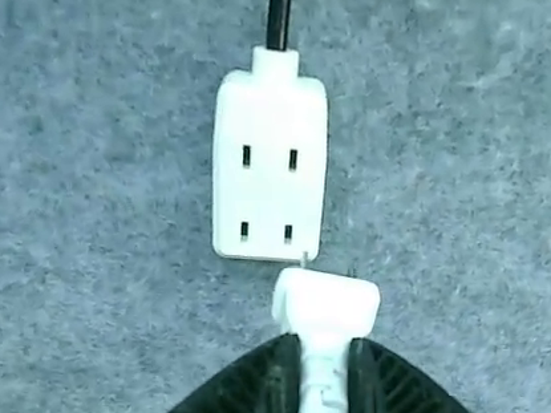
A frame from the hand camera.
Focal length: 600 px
<question>Any idea how wide the socket is? A rough figure will do. Reply in plain English.</question>
<answer>I'd put it at 3 centimetres.</answer>
<question>So how far away from us is the socket in this picture? A rough figure will do. Reply in plain English.</question>
<answer>The depth is 16 centimetres.</answer>
<question>how long the socket is? A rough figure will do. Reply in plain English.</question>
<answer>It's about 6 centimetres long.</answer>
<question>Guess how far the plug is from the lens. A rough figure will do. Reply in plain English.</question>
<answer>14 centimetres or so.</answer>
